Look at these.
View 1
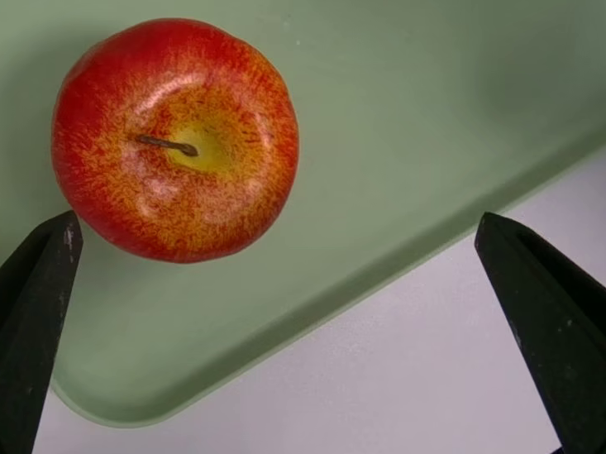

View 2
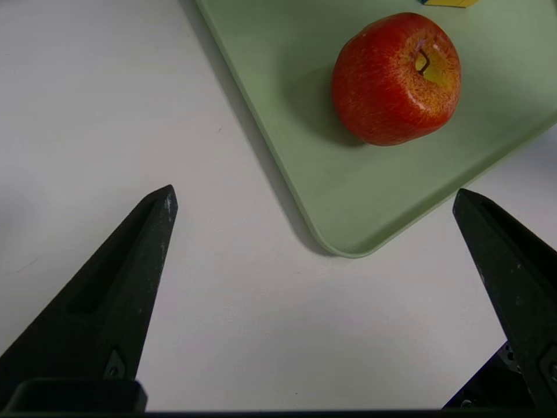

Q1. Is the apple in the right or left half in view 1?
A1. Left

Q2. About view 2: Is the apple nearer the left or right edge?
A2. Right

